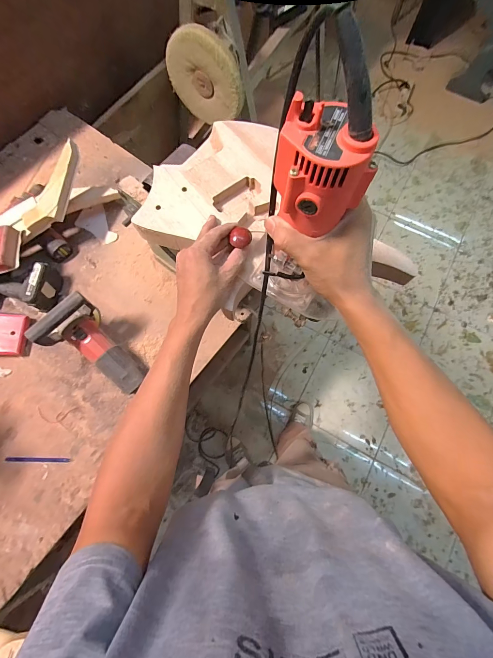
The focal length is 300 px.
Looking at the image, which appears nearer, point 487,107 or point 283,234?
point 283,234

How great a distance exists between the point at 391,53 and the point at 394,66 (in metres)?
0.14

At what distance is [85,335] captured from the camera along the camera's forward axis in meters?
0.64

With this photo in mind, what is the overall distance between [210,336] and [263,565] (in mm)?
490

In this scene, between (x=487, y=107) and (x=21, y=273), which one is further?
(x=487, y=107)

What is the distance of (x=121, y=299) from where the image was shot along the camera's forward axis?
75.9 centimetres

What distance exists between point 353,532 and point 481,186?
2082 mm

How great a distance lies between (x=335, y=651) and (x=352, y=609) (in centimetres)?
3.0

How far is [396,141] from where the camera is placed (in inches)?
71.42

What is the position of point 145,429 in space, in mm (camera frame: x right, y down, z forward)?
(-112, 111, 331)

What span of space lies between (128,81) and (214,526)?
142.8 centimetres

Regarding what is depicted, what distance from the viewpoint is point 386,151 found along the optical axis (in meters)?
1.80

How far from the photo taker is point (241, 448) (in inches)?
49.00

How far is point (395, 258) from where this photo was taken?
445mm

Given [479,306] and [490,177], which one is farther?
[490,177]

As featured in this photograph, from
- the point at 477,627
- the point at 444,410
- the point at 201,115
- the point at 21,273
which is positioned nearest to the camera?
the point at 477,627

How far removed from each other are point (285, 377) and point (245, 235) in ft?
3.52

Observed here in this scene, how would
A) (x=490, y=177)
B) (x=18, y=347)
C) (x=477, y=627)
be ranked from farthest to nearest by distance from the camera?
(x=490, y=177) → (x=18, y=347) → (x=477, y=627)

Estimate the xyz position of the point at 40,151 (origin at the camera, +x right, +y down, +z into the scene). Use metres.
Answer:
(-0.615, -0.529, 0.895)

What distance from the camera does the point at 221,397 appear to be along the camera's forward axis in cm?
134.2

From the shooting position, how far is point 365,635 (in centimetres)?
19.2

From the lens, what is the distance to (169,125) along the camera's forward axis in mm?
1207

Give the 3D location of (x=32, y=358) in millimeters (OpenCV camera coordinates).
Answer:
(-510, 70, 712)
